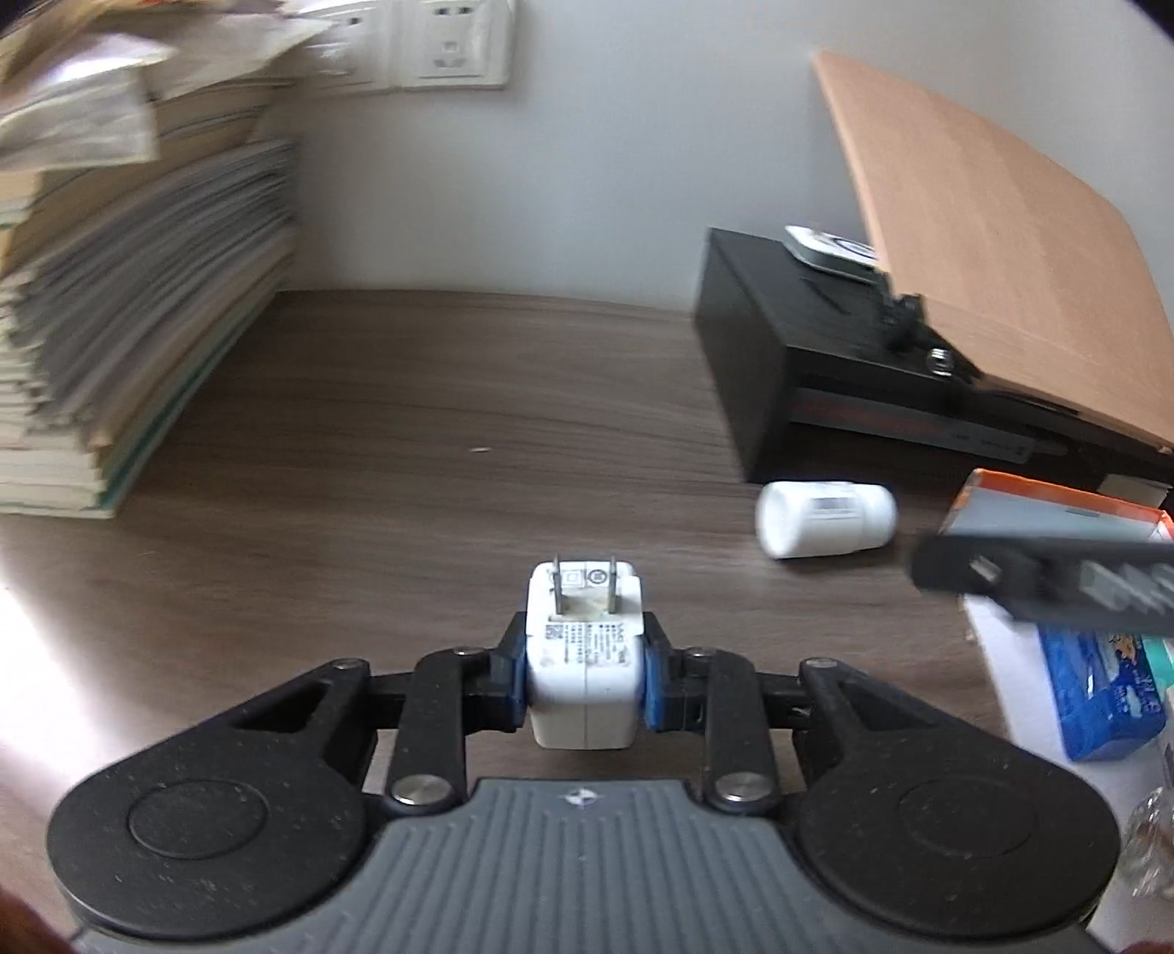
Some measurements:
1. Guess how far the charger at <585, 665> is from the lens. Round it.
about 0.11 meters
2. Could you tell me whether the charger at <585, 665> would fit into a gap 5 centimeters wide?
yes
